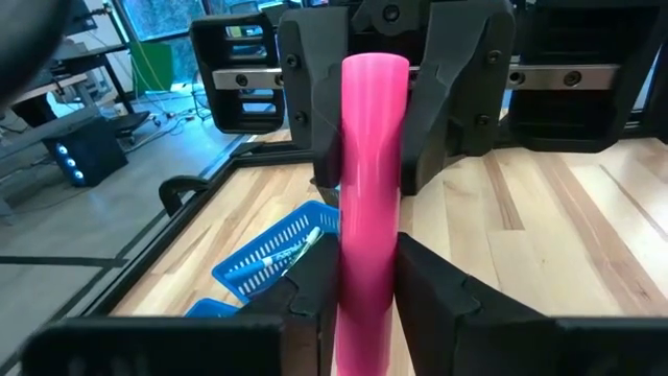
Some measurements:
The pink marker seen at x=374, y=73 is located 5.5 cm from the end effector's fingertips.
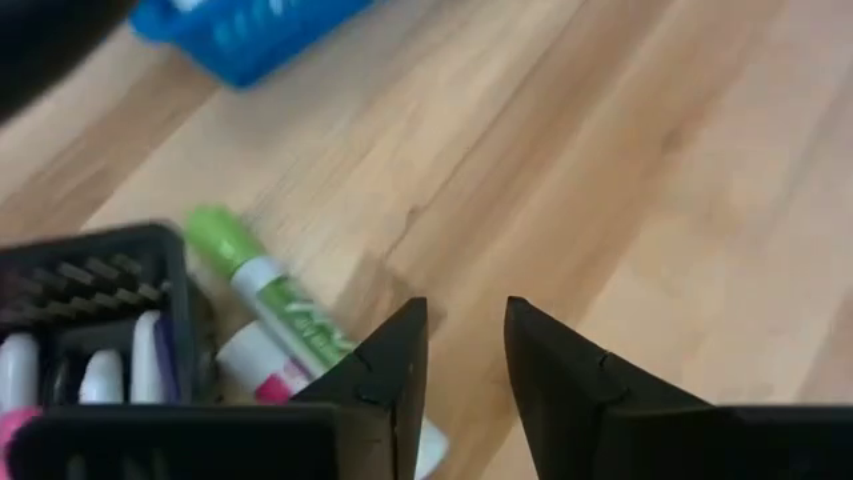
The pink marker seen at x=256, y=362 is located 8.6 cm from the end effector's fingertips.
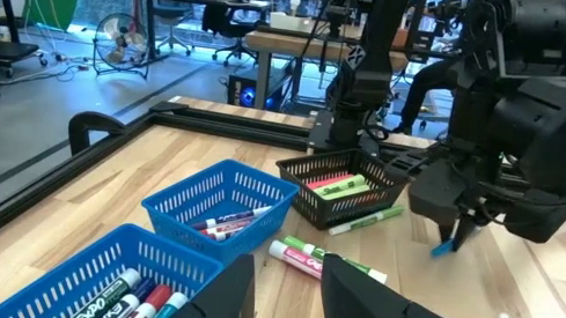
The green marker seen at x=308, y=249 is located 30.9 cm from the end effector's fingertips.
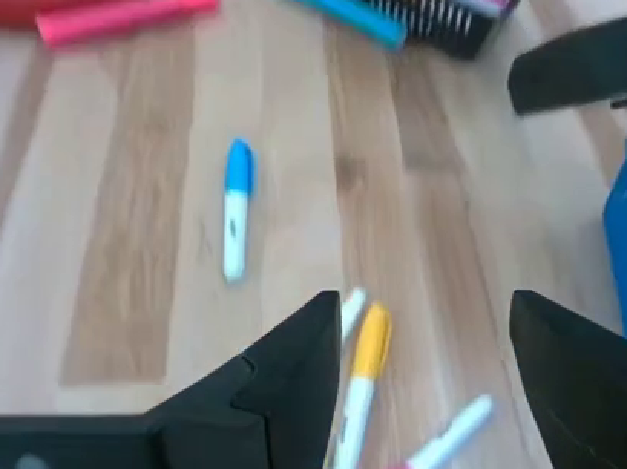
The pink marker seen at x=112, y=17 is located 33.3 cm from the end effector's fingertips.
